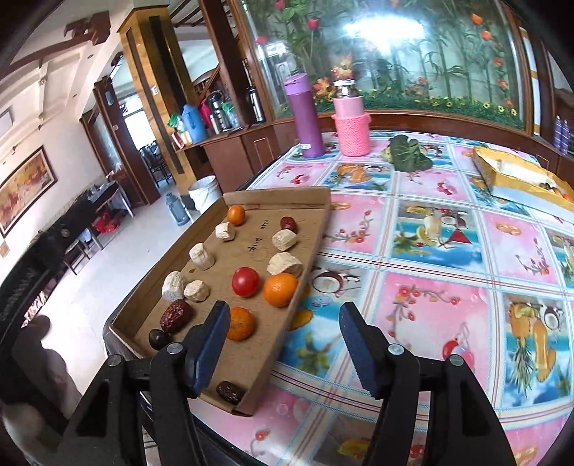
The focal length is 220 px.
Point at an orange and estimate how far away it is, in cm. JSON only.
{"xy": [280, 288], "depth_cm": 19.9}
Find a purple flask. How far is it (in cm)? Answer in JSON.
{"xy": [297, 86], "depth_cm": 41.3}
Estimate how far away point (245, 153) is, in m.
1.482
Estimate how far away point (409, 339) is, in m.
0.157
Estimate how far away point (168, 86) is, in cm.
147.0
